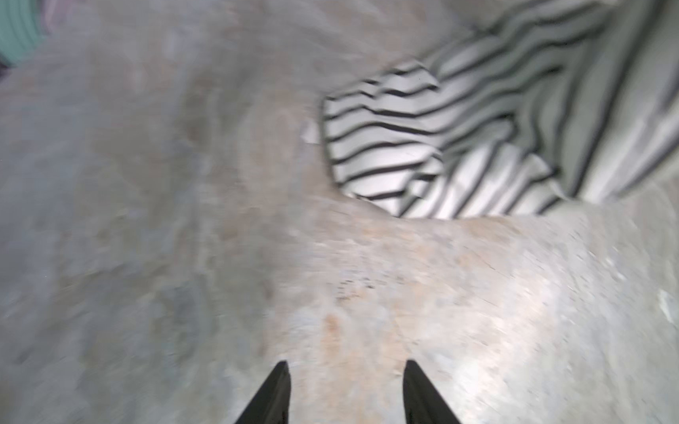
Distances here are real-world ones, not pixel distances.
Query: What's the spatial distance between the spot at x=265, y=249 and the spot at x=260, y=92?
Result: 14.6 centimeters
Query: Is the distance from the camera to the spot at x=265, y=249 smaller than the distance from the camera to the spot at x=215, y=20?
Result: yes
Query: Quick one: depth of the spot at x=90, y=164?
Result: 27.1 centimeters
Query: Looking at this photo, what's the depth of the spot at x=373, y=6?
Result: 27.8 centimeters
